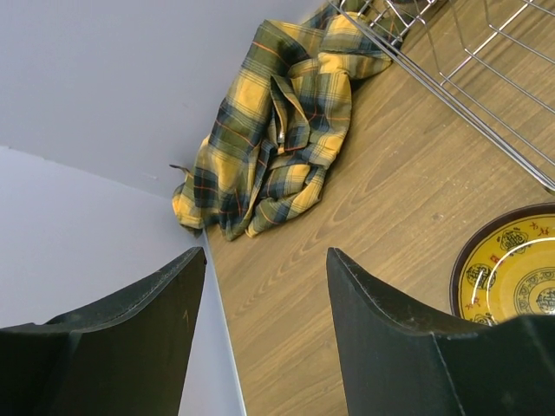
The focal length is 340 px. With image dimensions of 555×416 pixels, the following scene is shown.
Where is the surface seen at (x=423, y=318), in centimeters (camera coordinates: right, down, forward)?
(3.1, 2.3, 7.2)

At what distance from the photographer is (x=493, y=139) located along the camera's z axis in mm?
333

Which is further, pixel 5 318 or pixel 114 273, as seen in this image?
pixel 114 273

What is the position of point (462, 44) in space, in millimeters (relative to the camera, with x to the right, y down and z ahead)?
(210, -193, 386)

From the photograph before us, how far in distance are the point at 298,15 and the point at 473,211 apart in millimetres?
440

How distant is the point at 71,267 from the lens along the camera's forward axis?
0.499 meters

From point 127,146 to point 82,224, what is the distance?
17.4 centimetres

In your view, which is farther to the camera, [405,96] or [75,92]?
[75,92]

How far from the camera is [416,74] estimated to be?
0.413 meters

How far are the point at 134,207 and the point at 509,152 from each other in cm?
61.5

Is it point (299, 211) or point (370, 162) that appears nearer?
point (370, 162)

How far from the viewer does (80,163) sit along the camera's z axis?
0.637 m

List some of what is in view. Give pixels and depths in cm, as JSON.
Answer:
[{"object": "yellow plate", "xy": [512, 277], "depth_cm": 28.6}]

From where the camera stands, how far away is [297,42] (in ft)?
1.631

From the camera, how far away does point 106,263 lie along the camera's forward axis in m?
0.542

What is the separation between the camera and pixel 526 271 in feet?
0.919

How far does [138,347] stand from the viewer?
0.081 m

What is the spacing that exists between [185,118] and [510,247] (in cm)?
55.9
